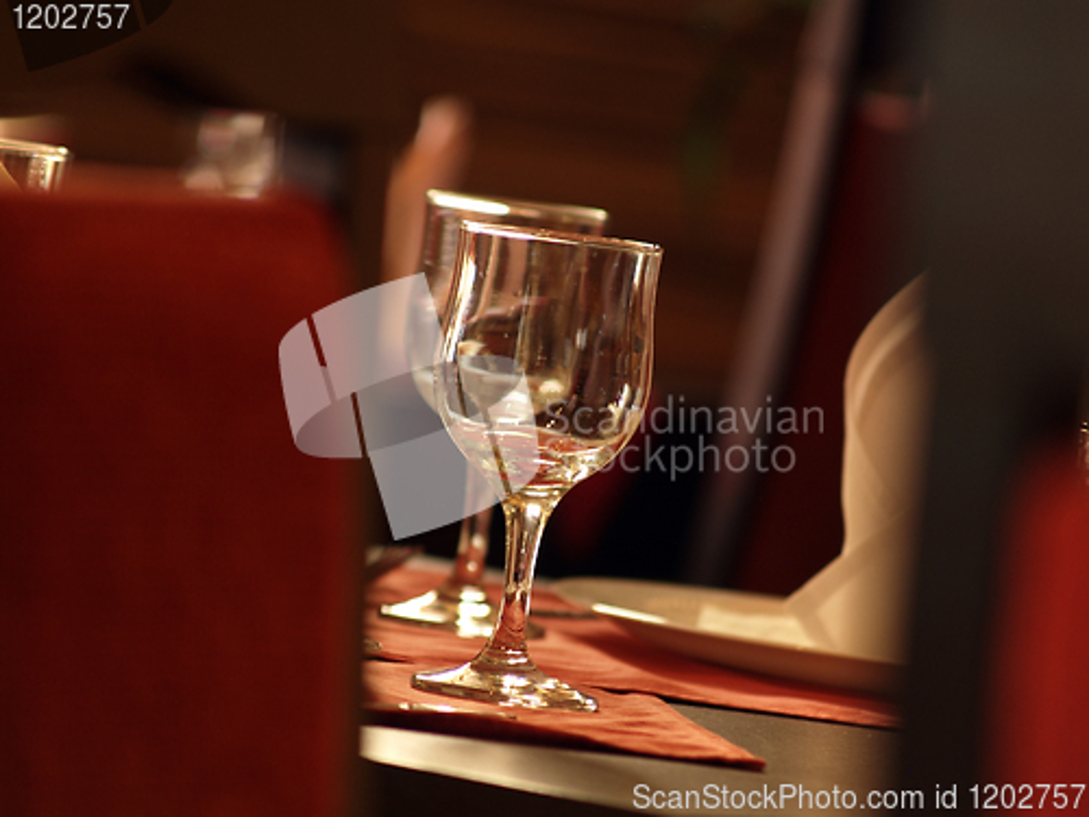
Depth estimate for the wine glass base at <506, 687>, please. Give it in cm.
~64.9 centimetres

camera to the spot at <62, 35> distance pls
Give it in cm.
~57.0 centimetres

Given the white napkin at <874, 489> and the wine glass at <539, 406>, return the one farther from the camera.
The white napkin

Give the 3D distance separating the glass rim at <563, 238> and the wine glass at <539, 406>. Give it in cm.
~5.5 centimetres

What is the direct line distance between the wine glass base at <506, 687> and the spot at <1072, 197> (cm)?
~27.2 centimetres

